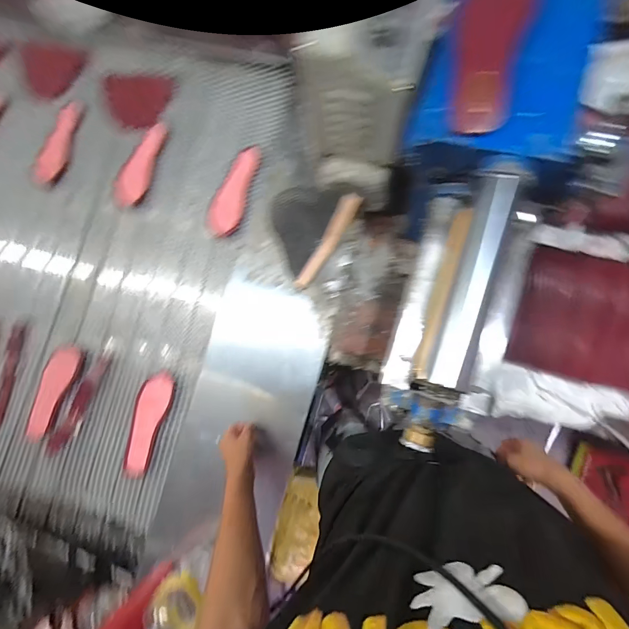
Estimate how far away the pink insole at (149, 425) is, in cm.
77.1
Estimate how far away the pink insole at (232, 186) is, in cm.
80.3
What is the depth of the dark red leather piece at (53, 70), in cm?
88.3
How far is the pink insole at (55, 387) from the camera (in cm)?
78.5
